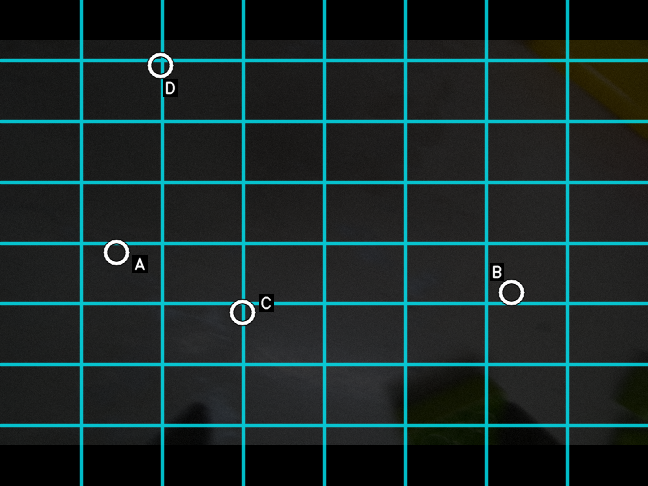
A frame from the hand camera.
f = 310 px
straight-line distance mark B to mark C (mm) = 168
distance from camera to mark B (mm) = 195
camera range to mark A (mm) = 167
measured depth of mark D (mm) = 156
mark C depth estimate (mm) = 178
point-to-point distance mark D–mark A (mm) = 88
